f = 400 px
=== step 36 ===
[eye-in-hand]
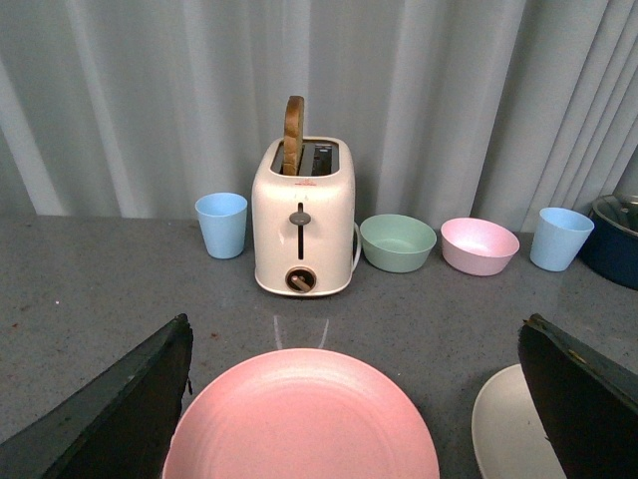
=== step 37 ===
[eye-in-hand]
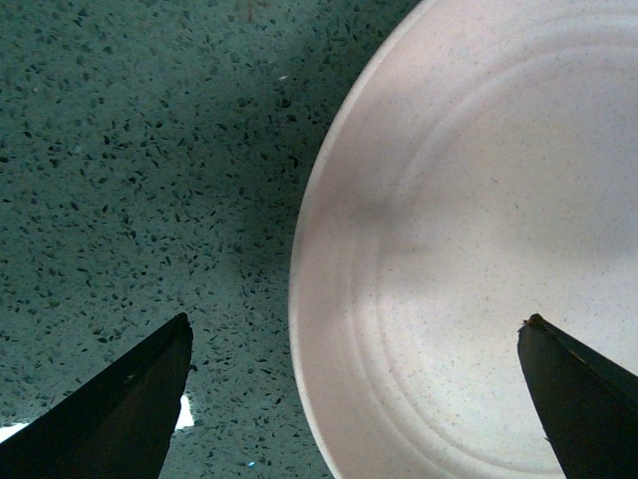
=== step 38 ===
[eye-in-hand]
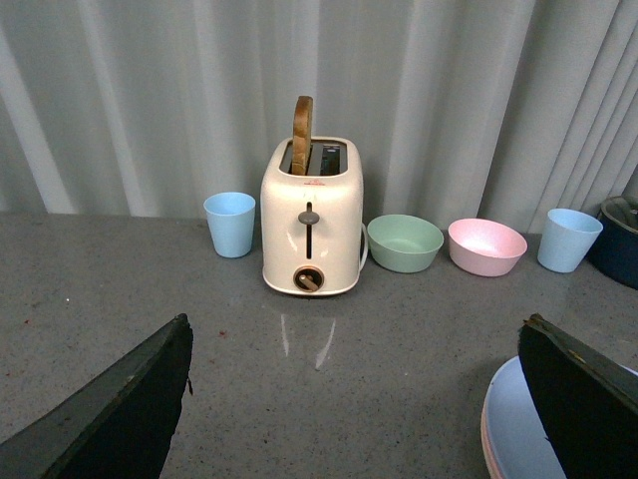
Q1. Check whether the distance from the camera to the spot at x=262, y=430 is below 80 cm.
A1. Yes

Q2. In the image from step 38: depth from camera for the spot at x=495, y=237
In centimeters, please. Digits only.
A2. 65.9

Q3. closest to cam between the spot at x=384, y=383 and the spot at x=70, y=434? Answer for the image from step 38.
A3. spot at x=70, y=434

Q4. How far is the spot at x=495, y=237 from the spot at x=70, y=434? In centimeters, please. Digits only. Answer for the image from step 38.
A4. 68.6

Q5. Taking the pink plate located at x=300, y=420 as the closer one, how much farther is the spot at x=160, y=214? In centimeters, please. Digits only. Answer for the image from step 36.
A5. 35.7

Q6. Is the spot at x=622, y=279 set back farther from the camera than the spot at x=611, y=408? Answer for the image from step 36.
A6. Yes

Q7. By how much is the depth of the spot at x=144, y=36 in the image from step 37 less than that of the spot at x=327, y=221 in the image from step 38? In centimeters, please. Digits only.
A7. 34.9

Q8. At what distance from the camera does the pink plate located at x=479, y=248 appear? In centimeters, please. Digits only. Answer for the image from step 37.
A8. 13.6

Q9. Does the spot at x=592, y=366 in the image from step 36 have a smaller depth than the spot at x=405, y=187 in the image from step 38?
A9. Yes

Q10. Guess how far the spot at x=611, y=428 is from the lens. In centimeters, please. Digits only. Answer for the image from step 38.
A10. 7.2

